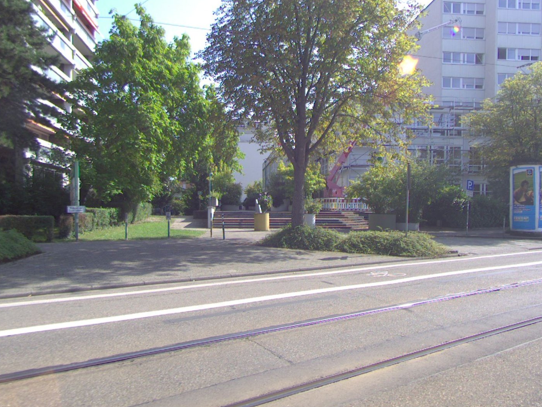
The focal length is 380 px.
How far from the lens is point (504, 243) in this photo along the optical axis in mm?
16135

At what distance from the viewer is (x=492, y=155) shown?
24.3 meters

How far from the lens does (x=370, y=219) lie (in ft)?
77.1

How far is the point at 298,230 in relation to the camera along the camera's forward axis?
13854 mm

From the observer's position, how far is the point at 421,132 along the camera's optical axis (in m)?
39.5

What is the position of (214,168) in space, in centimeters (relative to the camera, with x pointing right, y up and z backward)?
(-489, 293, -3268)

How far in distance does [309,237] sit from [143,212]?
18226 millimetres

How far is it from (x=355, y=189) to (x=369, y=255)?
509 inches

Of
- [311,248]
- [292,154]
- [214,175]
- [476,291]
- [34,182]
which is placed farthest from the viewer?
[214,175]

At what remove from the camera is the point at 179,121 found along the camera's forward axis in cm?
2178

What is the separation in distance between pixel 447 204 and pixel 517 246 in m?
11.9

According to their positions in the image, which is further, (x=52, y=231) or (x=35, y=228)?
(x=52, y=231)

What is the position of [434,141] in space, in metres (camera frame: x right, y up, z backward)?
(16.76, 6.10, -39.76)

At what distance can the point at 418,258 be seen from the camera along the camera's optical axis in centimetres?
1157

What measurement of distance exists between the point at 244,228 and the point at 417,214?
38.0 ft

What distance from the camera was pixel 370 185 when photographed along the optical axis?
2353cm

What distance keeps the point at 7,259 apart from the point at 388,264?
31.5ft

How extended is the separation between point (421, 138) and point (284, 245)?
31328 mm

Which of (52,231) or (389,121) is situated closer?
(389,121)

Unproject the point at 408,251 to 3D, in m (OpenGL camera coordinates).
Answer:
(4.51, -1.52, -12.67)

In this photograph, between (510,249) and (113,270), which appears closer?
(113,270)

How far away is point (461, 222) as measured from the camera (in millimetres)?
27315

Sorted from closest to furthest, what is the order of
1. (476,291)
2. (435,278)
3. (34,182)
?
1. (476,291)
2. (435,278)
3. (34,182)
